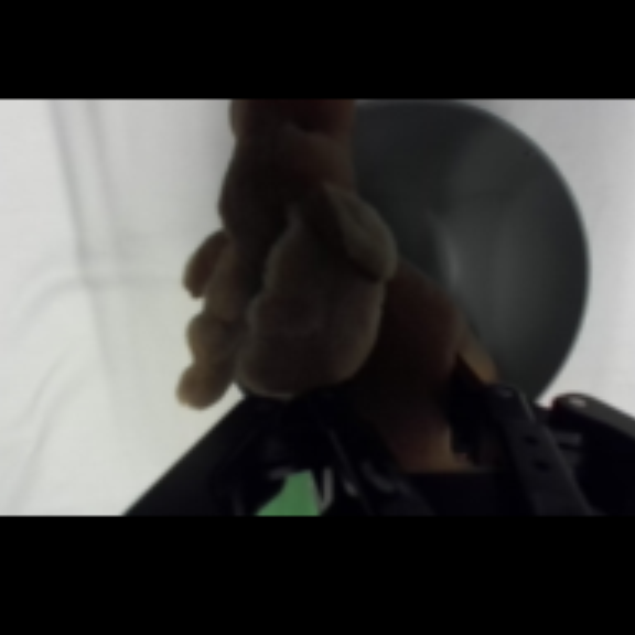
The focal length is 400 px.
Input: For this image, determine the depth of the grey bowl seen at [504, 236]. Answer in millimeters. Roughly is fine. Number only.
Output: 218
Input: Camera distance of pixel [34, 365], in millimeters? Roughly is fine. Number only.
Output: 248
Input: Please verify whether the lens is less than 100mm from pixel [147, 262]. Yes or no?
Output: no
